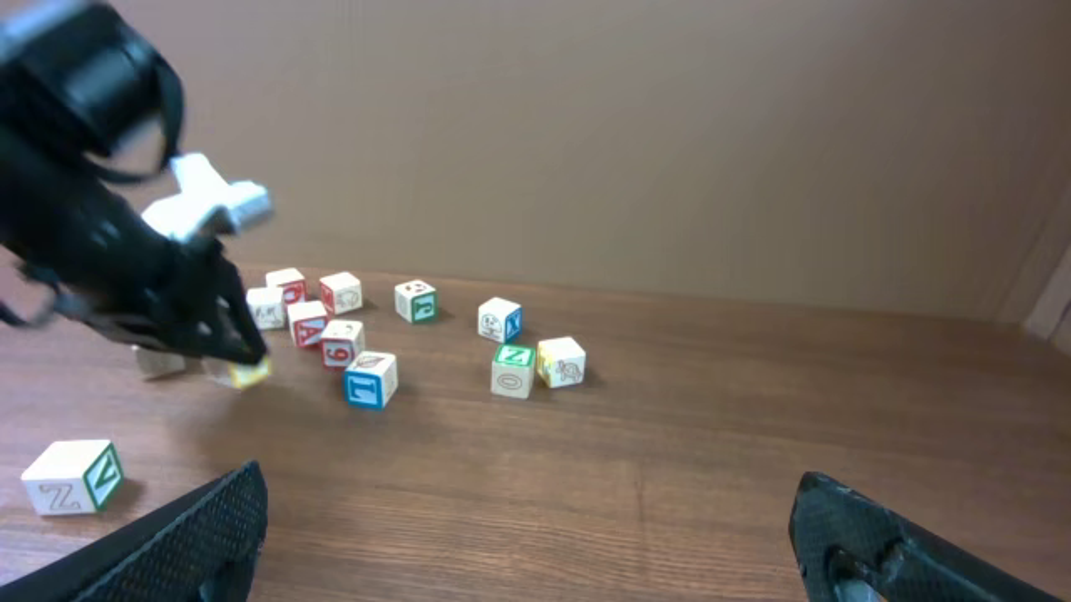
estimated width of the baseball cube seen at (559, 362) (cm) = 3.9
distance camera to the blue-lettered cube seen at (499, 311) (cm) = 50.9
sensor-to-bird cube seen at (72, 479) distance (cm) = 29.4
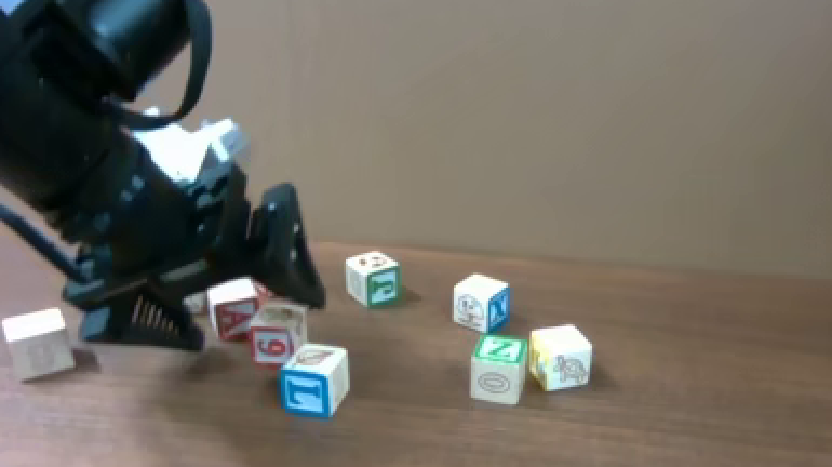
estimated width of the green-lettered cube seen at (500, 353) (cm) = 3.5
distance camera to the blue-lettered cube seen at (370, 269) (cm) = 53.7
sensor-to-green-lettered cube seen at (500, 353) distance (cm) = 43.2
